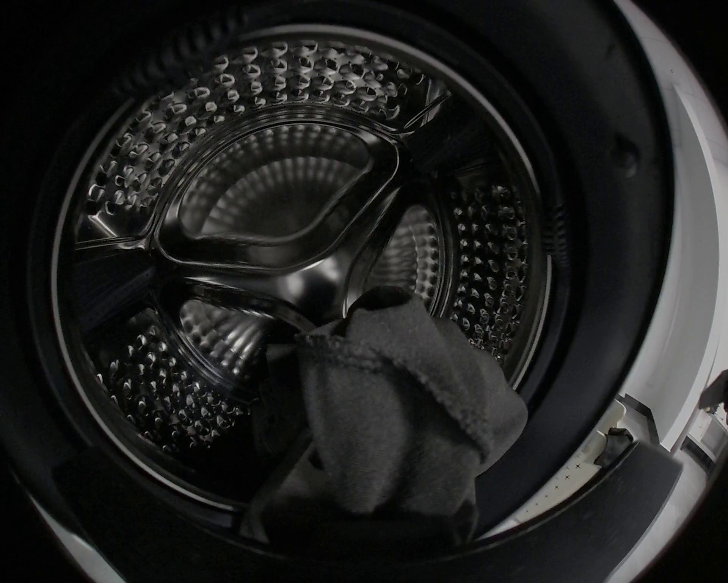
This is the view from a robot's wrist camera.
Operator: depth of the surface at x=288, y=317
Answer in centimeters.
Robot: 26.5
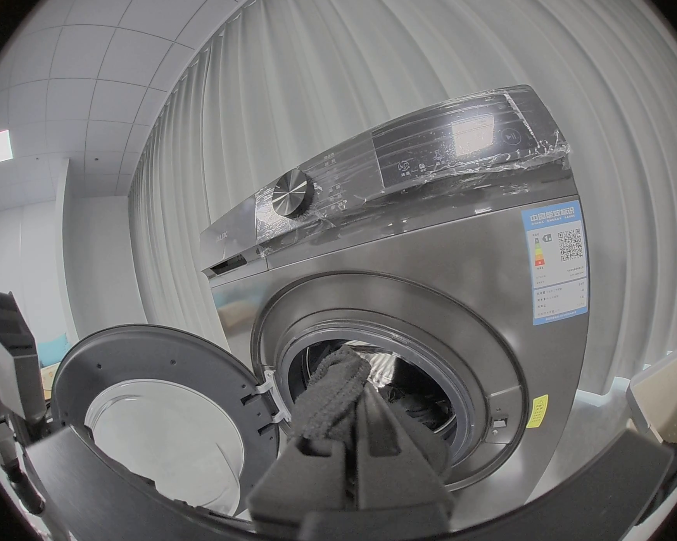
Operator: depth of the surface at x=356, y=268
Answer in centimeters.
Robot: 22.0
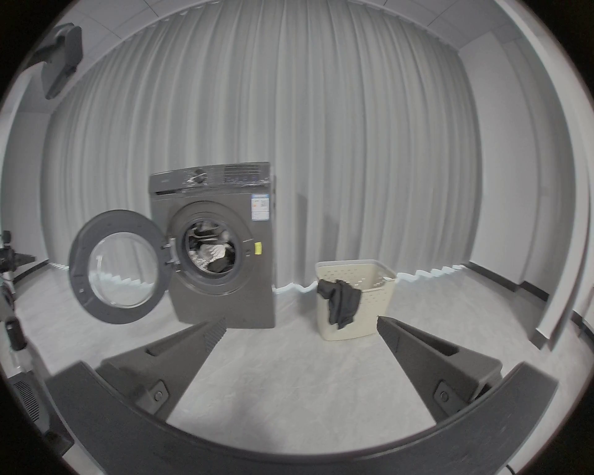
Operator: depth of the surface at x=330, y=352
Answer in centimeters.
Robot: 66.7
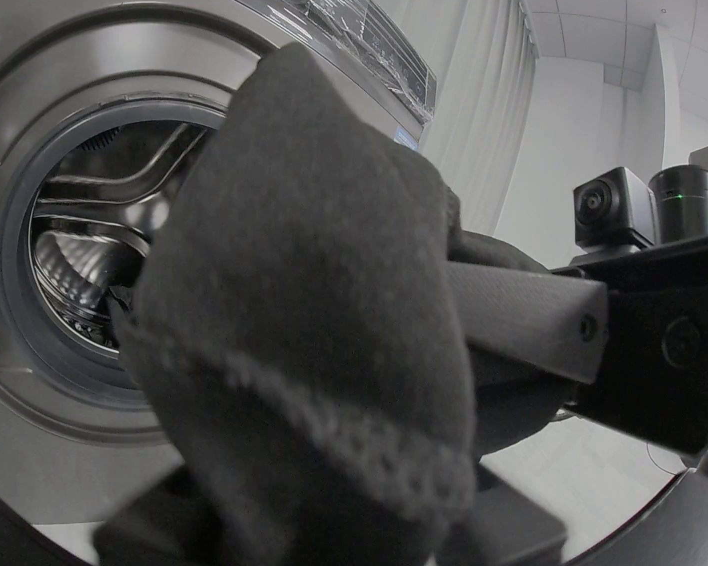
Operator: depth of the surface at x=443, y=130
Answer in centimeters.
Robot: 109.3
